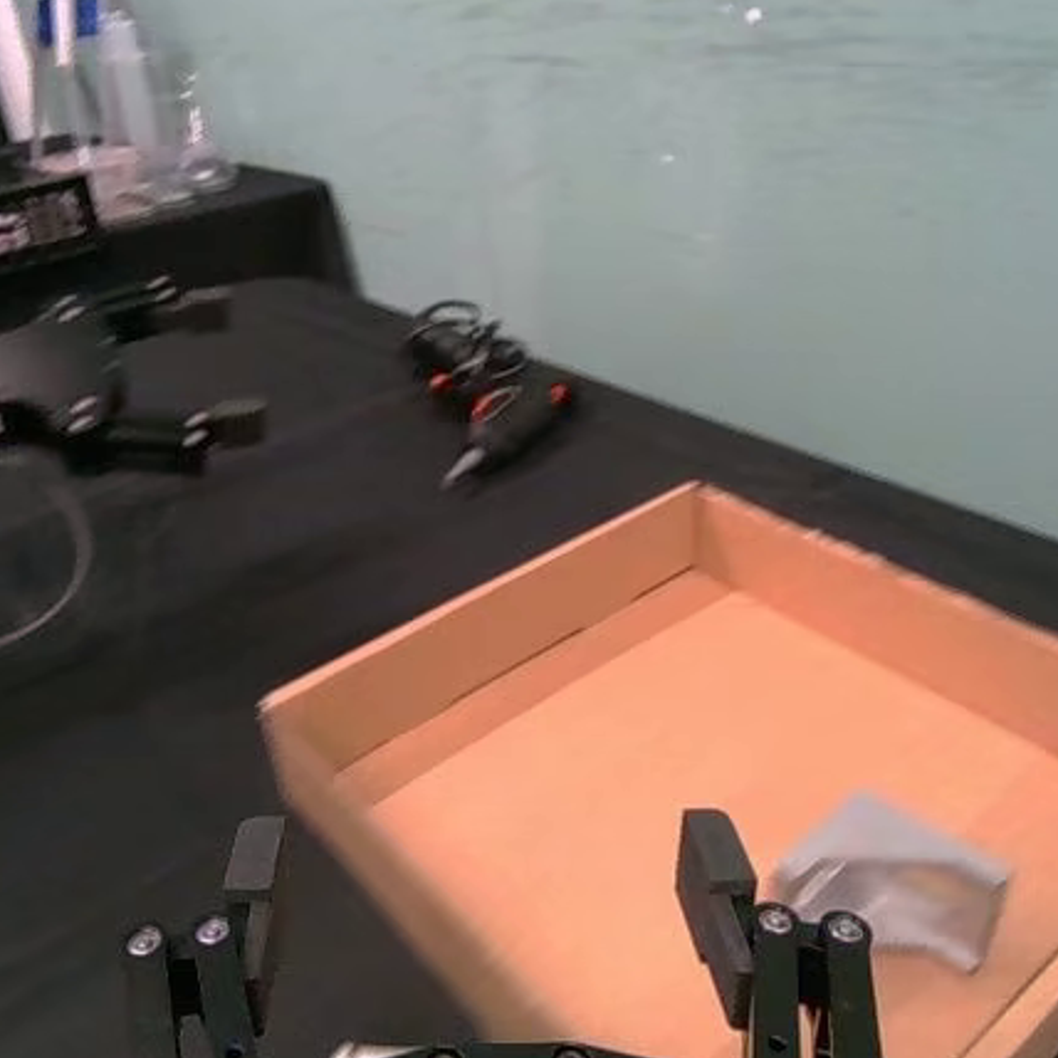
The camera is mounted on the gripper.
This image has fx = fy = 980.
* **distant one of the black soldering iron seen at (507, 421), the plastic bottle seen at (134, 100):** the plastic bottle
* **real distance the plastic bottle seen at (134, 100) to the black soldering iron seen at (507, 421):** 97.8 centimeters
